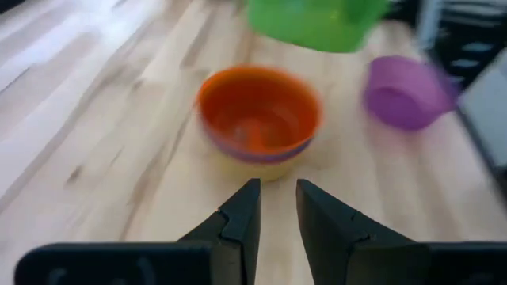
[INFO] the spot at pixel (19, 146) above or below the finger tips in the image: Above.
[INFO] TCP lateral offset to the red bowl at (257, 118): 0.008 m left.
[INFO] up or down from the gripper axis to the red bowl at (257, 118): Down.
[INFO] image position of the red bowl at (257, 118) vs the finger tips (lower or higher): Higher.
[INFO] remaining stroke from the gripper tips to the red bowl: 0.212 m.
